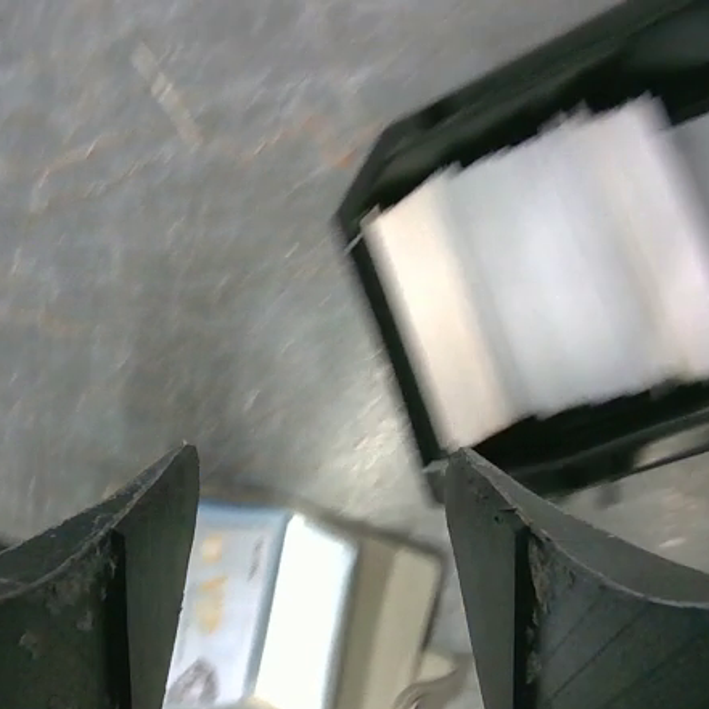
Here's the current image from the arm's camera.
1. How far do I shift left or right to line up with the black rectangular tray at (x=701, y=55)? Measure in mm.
117 to the right
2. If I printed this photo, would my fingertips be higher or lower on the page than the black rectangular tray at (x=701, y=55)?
lower
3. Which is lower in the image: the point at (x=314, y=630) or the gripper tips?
the point at (x=314, y=630)
